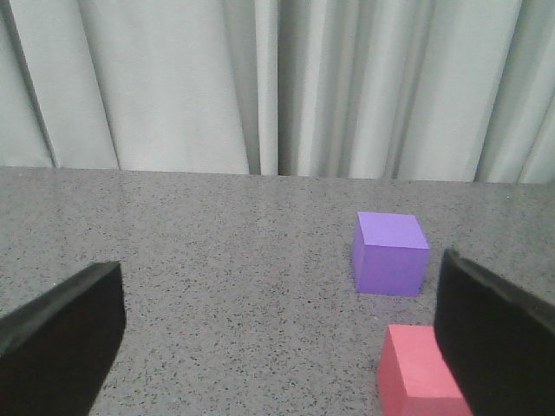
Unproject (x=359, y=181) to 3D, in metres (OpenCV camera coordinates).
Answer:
(0.124, -0.011, 0.646)

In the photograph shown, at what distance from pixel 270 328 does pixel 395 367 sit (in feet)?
0.413

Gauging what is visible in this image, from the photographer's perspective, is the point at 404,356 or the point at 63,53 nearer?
the point at 404,356

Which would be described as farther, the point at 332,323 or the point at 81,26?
the point at 81,26

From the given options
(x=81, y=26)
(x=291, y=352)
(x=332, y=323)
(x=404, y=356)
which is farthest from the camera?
(x=81, y=26)

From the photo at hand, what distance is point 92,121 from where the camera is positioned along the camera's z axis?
60.1 centimetres

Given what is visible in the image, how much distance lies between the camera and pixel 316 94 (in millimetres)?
600

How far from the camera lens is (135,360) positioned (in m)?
0.348

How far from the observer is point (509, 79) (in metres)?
0.610

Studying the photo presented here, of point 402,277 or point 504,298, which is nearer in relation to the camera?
point 504,298

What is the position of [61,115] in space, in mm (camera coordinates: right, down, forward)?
(-301, -101, 594)

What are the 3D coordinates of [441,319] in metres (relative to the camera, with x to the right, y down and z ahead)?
(0.036, 0.029, 0.094)

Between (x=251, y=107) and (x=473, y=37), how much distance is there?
313mm

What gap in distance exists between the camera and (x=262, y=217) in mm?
544

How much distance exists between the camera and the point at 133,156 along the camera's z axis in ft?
2.113

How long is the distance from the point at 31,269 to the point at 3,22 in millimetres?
331

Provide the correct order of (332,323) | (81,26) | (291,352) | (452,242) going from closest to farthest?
(291,352) < (332,323) < (452,242) < (81,26)

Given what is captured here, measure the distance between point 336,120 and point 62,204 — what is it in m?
0.399

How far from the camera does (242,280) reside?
17.20 inches

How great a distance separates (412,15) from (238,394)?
0.495 meters

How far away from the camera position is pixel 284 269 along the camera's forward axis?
0.456 metres

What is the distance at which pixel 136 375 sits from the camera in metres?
0.336

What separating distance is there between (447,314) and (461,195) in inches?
22.69
